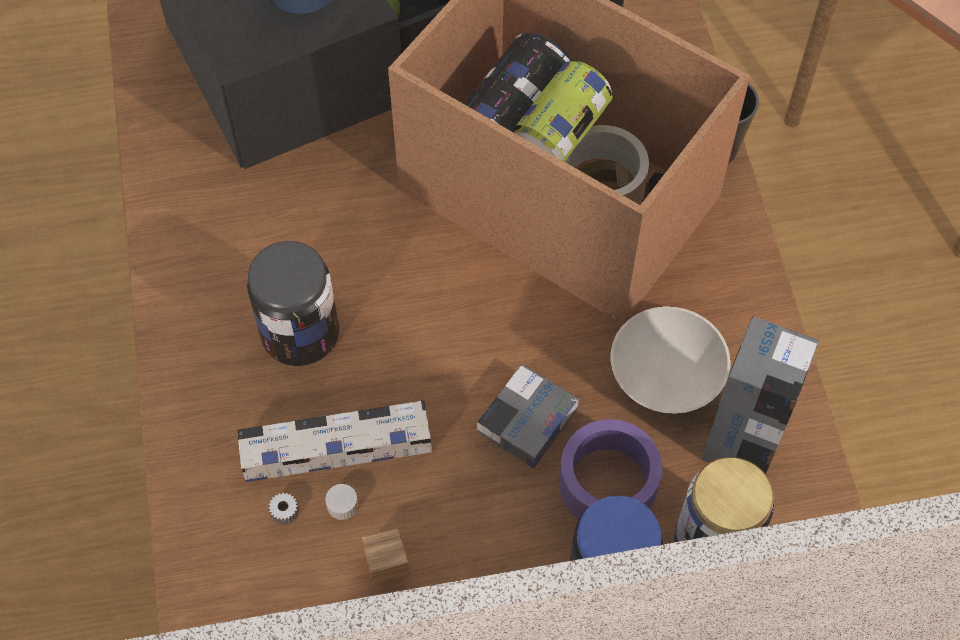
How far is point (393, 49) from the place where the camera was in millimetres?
1659

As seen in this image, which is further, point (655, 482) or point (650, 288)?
point (650, 288)

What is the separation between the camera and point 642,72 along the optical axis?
159.0 centimetres

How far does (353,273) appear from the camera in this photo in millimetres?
1646

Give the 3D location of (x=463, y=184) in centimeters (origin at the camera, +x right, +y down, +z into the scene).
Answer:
(-1.7, -14.3, 159.4)

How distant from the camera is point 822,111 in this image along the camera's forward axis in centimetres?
273.4

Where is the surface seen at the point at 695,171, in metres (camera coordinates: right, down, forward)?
(0.217, -0.149, 1.517)

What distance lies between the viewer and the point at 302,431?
4.974 feet

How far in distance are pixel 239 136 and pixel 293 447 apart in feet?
1.214

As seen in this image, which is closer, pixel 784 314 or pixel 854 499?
pixel 854 499

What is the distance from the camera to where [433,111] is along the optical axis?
4.968 ft

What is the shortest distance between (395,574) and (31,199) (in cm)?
144.9

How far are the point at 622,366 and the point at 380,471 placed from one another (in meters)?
0.274

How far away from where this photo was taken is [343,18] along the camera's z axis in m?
1.619

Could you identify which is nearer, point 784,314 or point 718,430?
point 718,430

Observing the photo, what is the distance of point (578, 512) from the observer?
149.4 centimetres

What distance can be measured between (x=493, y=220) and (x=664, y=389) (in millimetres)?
256

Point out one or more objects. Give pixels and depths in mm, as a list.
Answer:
- jar (725, 500): 1375 mm
- bowl (670, 360): 1590 mm
